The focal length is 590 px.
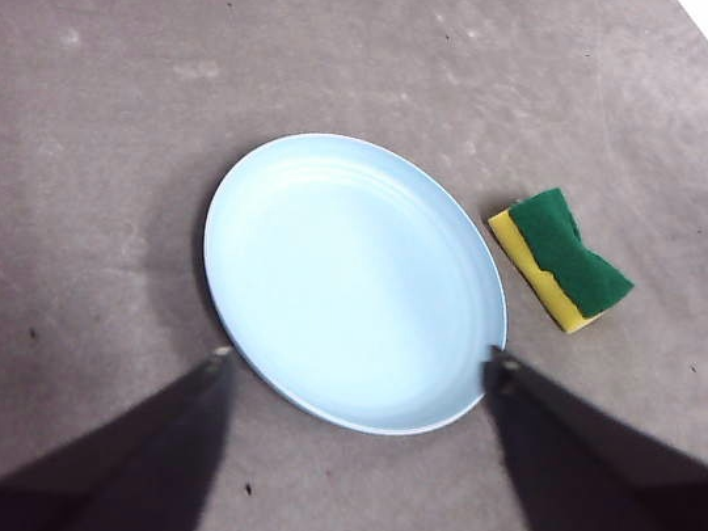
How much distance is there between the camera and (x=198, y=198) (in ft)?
1.187

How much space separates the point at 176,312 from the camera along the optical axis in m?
0.320

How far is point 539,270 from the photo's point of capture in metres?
0.452

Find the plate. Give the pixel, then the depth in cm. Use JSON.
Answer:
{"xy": [353, 281], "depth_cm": 37.8}

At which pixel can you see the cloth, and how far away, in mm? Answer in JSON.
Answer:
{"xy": [563, 258], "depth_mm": 443}

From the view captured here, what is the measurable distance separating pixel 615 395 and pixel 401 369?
187 mm

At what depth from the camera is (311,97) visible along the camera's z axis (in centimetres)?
45.6

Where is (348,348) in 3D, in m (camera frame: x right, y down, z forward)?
(-0.003, 0.049, 0.352)

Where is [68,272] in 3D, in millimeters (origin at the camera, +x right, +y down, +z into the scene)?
(-144, 3, 304)

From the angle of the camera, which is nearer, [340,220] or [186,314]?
[186,314]

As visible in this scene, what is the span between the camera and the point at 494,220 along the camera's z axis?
47.0 cm

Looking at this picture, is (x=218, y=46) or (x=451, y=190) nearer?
(x=218, y=46)

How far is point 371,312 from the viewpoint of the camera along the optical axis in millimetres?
373

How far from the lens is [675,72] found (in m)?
0.814

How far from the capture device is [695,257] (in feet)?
1.949

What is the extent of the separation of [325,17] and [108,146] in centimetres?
24.9

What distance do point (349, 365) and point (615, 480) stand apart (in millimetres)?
270

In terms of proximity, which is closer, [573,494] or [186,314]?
[573,494]

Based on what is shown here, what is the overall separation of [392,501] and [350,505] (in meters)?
0.025
